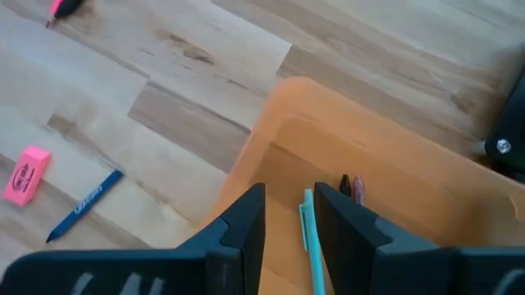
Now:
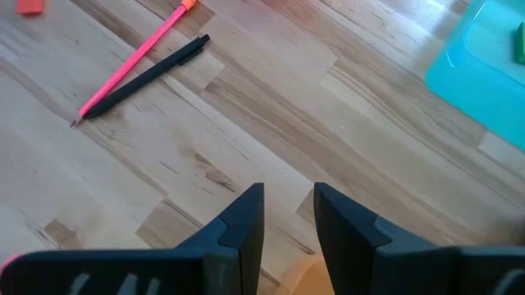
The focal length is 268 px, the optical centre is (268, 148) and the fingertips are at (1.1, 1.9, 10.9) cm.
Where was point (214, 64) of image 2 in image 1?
out of view
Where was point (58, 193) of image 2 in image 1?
[51, 92]
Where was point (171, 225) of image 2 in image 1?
[160, 103]
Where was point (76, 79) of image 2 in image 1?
out of view
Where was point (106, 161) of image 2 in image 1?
[87, 56]
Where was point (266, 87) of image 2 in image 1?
out of view
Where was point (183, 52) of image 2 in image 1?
out of view
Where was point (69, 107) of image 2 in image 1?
[39, 10]
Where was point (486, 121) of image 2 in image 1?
out of view
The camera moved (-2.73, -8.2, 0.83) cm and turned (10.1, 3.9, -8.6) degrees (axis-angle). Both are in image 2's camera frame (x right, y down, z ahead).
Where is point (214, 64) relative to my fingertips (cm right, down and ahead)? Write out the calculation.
Match in image 1: out of view, so can't triangulate
Depth ≈ 27.7 cm
Right of the camera = (x − centre x) × depth ÷ focal length = (214 − 268) × 27.7 ÷ 268 = -5.6 cm
Down from the camera = (y − centre y) × depth ÷ focal length = (64 − 148) × 27.7 ÷ 268 = -8.7 cm
Offset = (right, down, depth) − fingertips = (-5.6, -8.7, 27.7) − (1.1, 1.9, 10.9) = (-6.7, -10.6, 16.8) cm
If I closed now, would that point be between the fingertips? no
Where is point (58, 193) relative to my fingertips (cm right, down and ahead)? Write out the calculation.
Match in image 1: (51, 92)
Lens distortion: small
With the camera's turn undone = (51, 92) rotated by (-10.1, -3.9, 8.6) degrees = (35, 104)
Disparity in y = 104 − 193 = -89 px
Pixels from centre = 104 − 148 = -44 px
Depth = (focal length × move down − pixels from centre × move ahead) ÷ disparity = (268 × (-8.2) − (-44) × 0.83) ÷ (-89) = (-2197.6 − (-36.52)) ÷ (-89) = -2161.08 ÷ (-89) = 24.3 cm
Right of the camera ≈ -19.3 cm
Down from the camera ≈ 4.1 cm
Offset = (right, down, depth) − fingertips = (-19.3, 4.1, 24.3) − (1.1, 1.9, 10.9) = (-20.4, 2.2, 13.4) cm
If I closed now, would that point be between the fingertips? no
